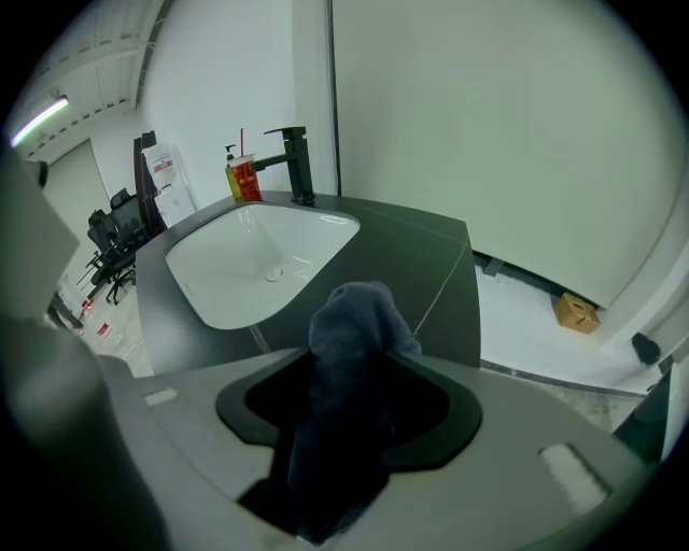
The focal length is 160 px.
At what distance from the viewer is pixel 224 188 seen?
0.71 m

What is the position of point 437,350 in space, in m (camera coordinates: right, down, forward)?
(0.072, 0.062, 0.117)

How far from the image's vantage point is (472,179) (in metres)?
0.42

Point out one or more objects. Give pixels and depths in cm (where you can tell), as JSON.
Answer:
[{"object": "cardboard box", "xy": [574, 311]}, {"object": "cloth", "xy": [350, 333], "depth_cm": 8.9}]

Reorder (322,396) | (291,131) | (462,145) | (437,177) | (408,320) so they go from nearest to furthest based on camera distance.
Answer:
1. (322,396)
2. (408,320)
3. (291,131)
4. (462,145)
5. (437,177)

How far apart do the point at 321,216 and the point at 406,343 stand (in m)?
0.29

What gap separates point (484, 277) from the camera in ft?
2.02

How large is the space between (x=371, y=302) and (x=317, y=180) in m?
0.59

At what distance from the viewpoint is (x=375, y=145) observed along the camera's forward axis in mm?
514

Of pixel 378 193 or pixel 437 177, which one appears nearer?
pixel 437 177

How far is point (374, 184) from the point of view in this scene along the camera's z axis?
62.1 cm

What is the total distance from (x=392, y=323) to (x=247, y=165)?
0.55m

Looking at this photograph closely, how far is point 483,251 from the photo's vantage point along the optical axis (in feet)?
1.80

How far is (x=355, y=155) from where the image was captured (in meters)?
0.57

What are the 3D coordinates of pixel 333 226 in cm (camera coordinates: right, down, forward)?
(-3.2, -9.3, 30.4)

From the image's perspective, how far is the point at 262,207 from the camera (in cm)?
37.0

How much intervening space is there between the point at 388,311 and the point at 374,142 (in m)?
0.67

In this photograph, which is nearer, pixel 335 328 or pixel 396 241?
pixel 335 328
